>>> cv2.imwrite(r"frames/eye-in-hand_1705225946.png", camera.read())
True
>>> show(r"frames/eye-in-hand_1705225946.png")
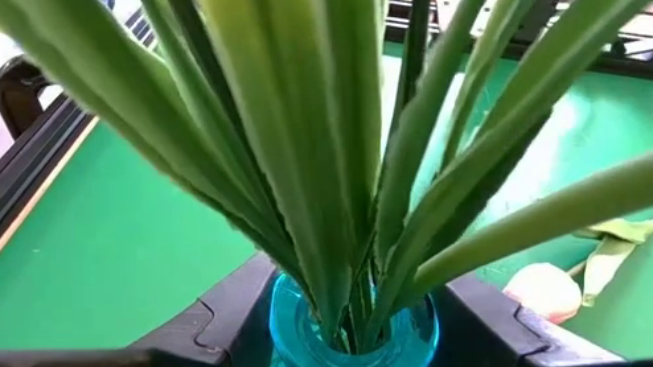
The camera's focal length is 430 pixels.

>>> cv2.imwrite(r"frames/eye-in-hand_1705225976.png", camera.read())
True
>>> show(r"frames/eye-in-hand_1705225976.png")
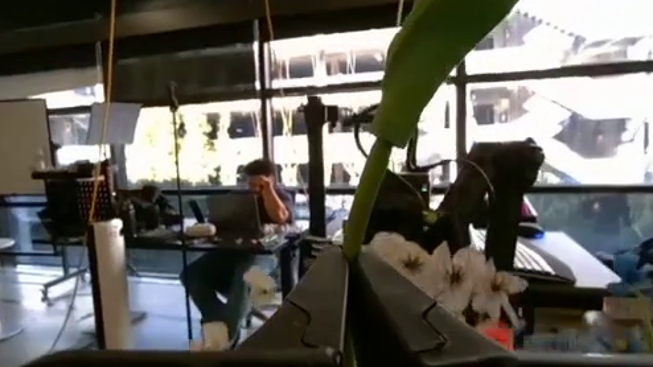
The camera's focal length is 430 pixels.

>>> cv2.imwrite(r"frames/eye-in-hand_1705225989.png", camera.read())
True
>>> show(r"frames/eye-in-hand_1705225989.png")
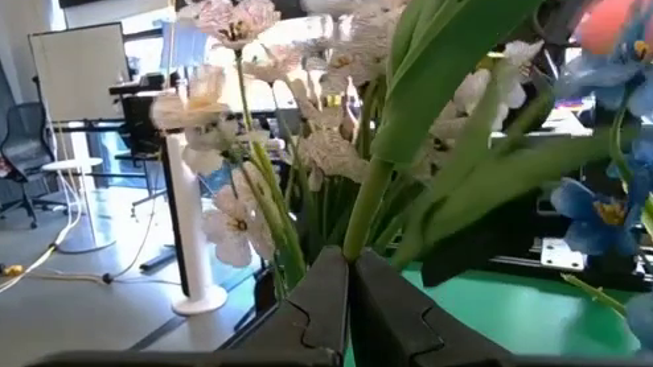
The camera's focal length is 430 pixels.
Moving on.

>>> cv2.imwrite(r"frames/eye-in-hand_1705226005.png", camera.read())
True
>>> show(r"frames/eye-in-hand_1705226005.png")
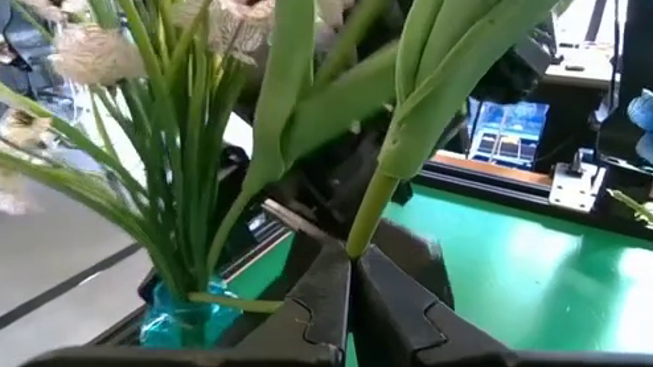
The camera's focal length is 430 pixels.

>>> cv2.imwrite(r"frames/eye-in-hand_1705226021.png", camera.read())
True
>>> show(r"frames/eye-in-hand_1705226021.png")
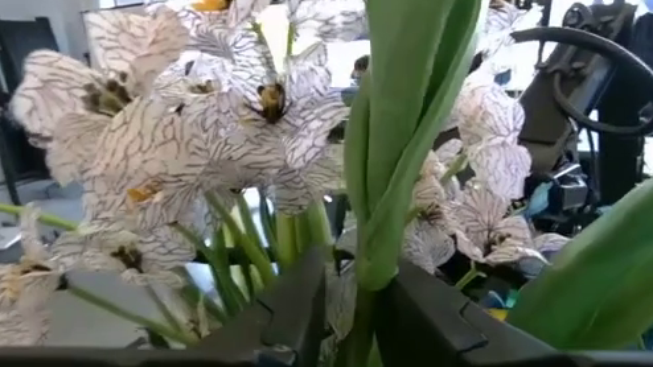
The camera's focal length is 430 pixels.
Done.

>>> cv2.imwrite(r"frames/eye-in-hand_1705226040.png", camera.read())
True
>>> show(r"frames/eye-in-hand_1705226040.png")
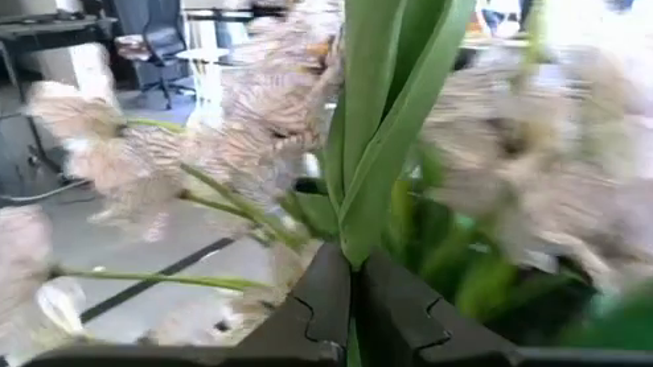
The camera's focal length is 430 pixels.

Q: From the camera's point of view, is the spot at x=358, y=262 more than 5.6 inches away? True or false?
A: False
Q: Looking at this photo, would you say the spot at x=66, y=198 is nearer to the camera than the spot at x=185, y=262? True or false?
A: False
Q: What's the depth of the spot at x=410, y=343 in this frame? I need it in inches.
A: 2.4 inches
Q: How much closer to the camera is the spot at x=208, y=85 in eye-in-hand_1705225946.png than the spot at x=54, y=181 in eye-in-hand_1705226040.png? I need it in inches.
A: 101.4 inches
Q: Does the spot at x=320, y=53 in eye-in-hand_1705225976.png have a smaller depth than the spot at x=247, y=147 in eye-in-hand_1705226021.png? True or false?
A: False
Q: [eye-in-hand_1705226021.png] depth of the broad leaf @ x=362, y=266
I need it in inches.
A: 3.5 inches
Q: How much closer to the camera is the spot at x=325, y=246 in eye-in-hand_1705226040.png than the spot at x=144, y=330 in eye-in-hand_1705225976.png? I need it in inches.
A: 110.3 inches
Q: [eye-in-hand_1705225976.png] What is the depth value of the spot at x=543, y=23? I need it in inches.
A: 121.5 inches
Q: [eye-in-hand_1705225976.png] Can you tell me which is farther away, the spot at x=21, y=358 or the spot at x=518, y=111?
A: The spot at x=518, y=111
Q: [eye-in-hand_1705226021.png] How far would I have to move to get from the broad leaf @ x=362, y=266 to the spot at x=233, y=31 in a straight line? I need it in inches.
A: 3.0 inches
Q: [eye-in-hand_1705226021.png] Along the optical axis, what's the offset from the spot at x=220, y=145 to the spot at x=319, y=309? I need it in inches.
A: -1.6 inches
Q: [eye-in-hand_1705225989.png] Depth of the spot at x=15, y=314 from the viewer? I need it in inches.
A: 90.6 inches
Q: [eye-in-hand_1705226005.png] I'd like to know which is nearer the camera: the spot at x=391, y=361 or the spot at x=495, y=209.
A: The spot at x=391, y=361
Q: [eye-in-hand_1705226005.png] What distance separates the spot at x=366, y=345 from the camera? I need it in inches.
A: 3.3 inches
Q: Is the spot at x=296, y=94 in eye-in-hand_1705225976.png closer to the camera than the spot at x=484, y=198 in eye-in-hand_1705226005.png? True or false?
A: False
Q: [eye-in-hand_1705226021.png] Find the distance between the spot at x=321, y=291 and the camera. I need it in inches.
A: 3.3 inches
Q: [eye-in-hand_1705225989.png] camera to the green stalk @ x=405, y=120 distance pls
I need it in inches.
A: 3.8 inches
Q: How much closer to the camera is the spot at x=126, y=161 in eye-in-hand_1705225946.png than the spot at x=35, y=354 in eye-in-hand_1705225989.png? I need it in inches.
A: 66.2 inches
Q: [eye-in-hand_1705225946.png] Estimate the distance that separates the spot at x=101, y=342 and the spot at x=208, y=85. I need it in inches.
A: 6.8 inches
